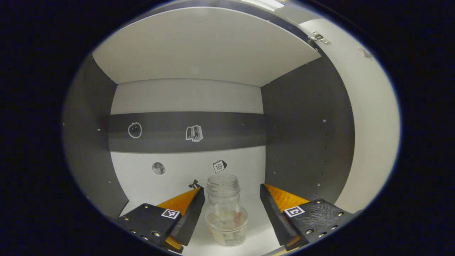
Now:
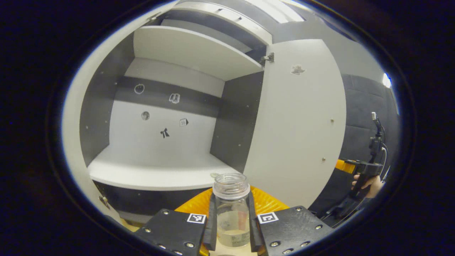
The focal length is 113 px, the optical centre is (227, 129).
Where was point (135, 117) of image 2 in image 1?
[146, 172]
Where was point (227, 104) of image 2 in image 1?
[278, 119]
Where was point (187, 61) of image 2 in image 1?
[192, 69]
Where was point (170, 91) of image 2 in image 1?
[182, 124]
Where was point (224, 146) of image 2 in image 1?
[289, 187]
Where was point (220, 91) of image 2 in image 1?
[260, 104]
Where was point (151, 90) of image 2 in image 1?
[153, 128]
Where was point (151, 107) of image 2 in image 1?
[163, 154]
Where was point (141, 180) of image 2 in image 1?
out of view
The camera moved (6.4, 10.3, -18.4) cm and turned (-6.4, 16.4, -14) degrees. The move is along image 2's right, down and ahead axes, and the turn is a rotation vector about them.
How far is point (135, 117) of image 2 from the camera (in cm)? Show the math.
Match in image 1: (146, 172)
Lens distortion: too large to triangulate
Depth ≈ 35.1 cm
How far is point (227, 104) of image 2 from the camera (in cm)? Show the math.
Match in image 1: (278, 119)
Lens distortion: too large to triangulate
Depth ≈ 52.2 cm
